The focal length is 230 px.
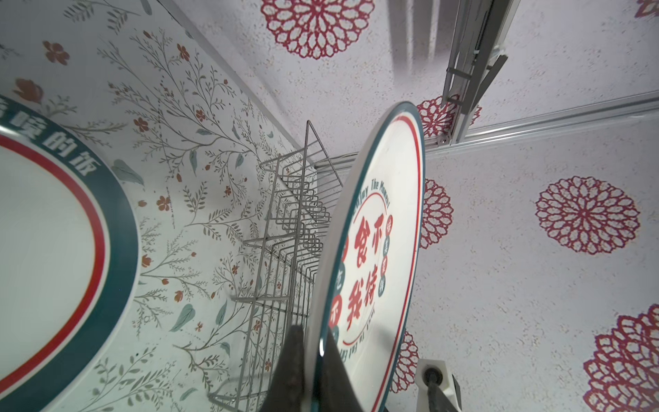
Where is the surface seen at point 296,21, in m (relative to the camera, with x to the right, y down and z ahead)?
(-0.055, -0.276, 0.367)

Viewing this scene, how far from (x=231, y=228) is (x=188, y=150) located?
0.123 metres

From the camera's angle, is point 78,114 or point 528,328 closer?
point 78,114

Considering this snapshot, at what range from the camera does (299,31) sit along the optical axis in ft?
1.254

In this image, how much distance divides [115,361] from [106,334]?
0.139ft

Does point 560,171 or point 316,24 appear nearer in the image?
point 316,24

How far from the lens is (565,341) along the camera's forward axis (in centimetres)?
55.6

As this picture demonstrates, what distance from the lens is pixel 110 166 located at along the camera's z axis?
0.669ft

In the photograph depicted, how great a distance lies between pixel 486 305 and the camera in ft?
1.999

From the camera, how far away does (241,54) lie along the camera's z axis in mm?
409

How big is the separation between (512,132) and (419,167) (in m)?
0.631

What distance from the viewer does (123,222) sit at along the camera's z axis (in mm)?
194

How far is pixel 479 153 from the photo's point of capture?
69.3cm

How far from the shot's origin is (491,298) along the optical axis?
0.611 m

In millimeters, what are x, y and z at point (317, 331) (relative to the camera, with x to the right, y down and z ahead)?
(-4, 36, 72)

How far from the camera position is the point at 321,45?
1.343 feet

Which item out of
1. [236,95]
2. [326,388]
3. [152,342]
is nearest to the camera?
[326,388]

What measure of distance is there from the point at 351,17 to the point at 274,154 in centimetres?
26.9

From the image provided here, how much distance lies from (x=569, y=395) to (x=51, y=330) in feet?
2.790

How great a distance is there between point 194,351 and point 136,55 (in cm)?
32.3

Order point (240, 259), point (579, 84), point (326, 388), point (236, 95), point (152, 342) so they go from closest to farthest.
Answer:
1. point (326, 388)
2. point (152, 342)
3. point (240, 259)
4. point (236, 95)
5. point (579, 84)

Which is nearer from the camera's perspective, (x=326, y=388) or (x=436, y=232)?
(x=326, y=388)

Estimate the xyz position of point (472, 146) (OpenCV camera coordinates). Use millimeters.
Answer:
(397, -156, 692)
